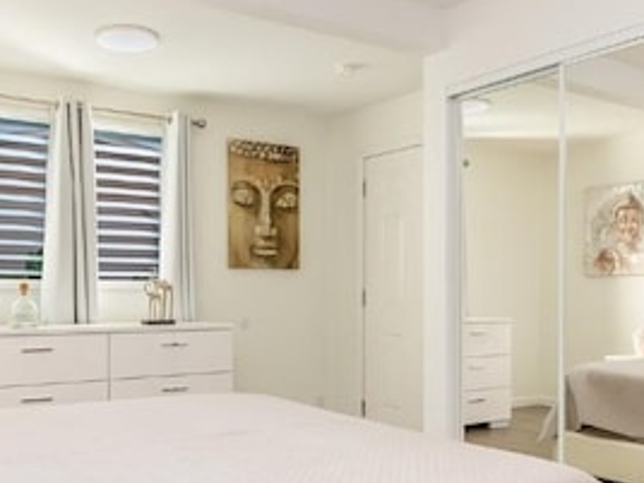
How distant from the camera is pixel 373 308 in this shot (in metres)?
5.54

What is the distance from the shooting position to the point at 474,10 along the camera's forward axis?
376 centimetres

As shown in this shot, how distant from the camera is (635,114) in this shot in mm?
3172

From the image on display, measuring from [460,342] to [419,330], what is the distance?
1437 millimetres

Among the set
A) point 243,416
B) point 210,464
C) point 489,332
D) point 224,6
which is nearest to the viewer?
point 210,464

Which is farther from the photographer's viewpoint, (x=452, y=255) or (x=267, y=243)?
(x=267, y=243)

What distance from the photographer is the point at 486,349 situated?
3766 mm

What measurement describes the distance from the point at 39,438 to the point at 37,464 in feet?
0.96

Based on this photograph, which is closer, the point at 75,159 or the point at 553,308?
the point at 553,308

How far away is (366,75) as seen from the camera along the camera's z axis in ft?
15.8

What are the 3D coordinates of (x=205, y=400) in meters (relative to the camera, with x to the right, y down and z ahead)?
(-0.44, 0.59, 2.59)

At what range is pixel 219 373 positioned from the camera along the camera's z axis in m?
4.54

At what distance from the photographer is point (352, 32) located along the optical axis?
3525 mm

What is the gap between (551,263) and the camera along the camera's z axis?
345 centimetres

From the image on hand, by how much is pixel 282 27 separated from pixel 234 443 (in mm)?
2546

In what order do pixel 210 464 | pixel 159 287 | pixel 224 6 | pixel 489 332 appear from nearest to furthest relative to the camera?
pixel 210 464, pixel 224 6, pixel 489 332, pixel 159 287

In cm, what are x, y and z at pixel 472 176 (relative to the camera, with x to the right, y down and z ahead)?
(72, -31, 380)

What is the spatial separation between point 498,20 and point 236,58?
58.2 inches

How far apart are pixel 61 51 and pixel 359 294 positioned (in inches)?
112

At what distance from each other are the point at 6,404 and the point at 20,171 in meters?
1.49

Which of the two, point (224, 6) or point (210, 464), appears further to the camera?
point (224, 6)

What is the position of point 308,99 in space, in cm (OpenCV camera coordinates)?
(-13, -102, 538)

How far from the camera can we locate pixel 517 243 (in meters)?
3.62
